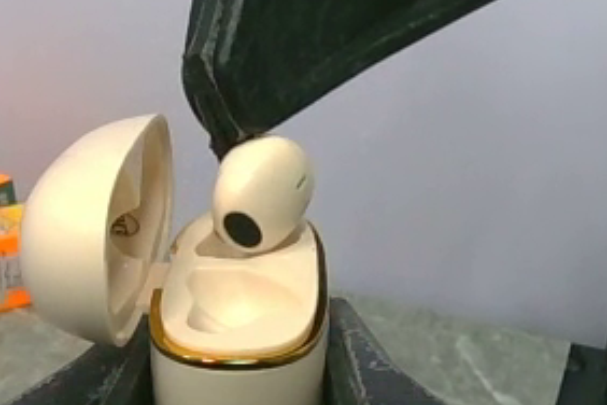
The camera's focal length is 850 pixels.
Give me the width of the earbud, please. [cm]
Answer:
1.5 cm
Check which of the earbud and the lid near (95, 225) is farther from the camera.
A. the lid
B. the earbud
Answer:
B
